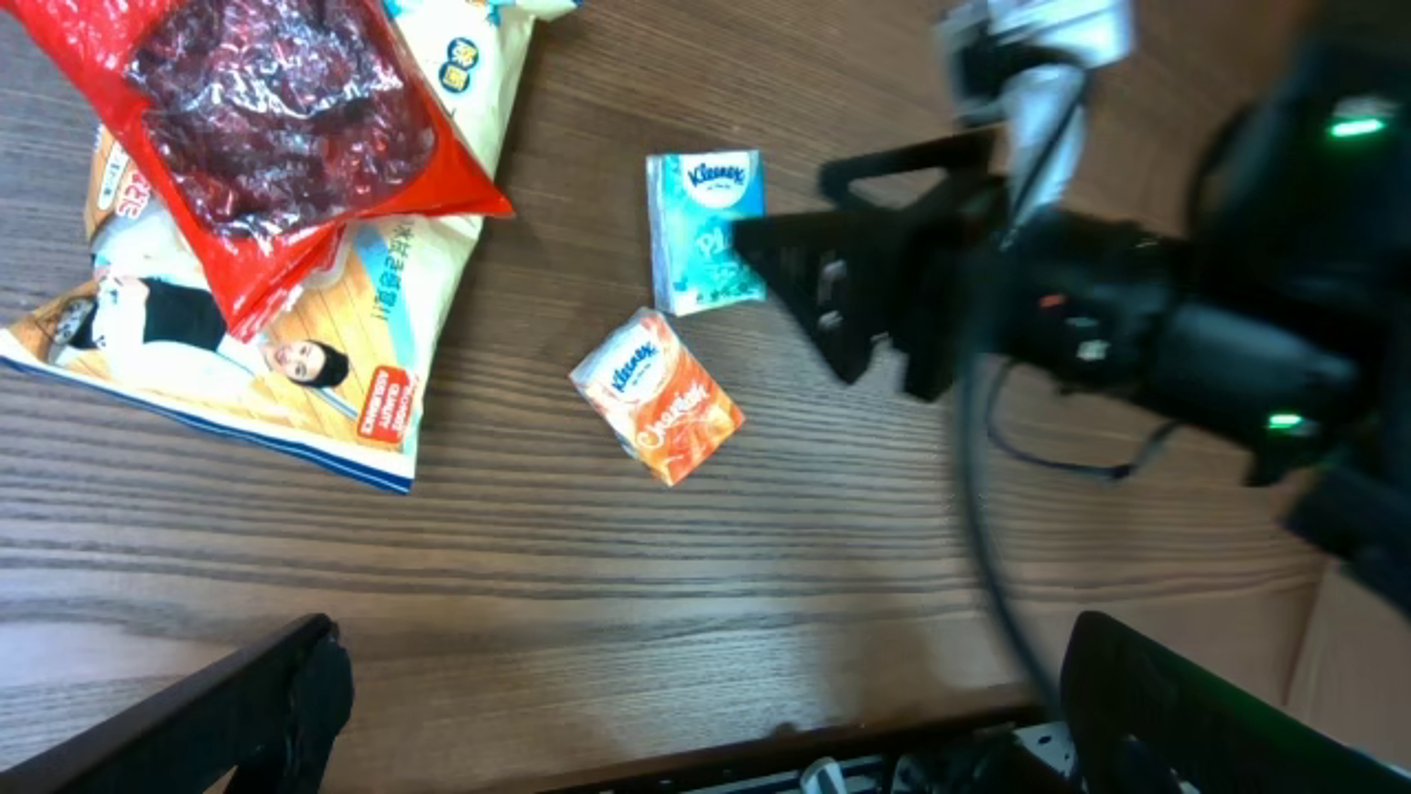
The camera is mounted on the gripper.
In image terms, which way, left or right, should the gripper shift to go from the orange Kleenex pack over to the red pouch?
left
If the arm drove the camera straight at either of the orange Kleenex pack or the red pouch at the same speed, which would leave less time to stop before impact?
the red pouch
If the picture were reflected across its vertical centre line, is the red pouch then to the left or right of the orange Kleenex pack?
right
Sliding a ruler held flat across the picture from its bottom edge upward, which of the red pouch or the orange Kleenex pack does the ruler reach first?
the orange Kleenex pack
